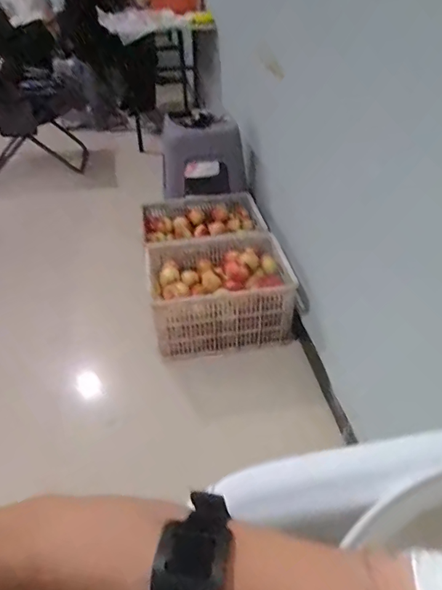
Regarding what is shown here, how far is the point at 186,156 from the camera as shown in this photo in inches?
74.29

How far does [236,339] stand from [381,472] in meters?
1.163

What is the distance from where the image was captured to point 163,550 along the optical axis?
21.8cm

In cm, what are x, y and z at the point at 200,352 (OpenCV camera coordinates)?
(-6.8, 19.7, 148.4)

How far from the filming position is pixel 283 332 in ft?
4.876

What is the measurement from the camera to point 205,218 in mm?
1864

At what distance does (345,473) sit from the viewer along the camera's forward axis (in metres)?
0.310

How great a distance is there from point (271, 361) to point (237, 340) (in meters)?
0.154

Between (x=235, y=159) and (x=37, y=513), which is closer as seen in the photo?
(x=37, y=513)

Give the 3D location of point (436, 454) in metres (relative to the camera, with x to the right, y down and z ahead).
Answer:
(0.157, 0.116, 0.317)

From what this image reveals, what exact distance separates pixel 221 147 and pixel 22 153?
1.174 m

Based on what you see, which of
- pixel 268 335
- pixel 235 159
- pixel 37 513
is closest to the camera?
pixel 37 513

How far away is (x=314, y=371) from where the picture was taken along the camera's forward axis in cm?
160.2

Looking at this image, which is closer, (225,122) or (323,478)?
(323,478)

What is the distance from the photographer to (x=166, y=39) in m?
2.566

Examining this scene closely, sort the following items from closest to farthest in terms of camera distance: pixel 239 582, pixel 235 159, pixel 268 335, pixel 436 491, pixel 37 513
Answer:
pixel 239 582 < pixel 37 513 < pixel 436 491 < pixel 268 335 < pixel 235 159

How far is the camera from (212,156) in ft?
6.310

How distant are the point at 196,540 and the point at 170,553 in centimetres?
1.4

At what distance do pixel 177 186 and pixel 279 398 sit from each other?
42.78 inches

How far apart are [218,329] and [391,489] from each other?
1139 millimetres

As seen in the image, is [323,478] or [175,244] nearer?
[323,478]

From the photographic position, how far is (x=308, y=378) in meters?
1.546

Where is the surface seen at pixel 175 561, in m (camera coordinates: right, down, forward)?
(-0.022, 0.132, 0.215)
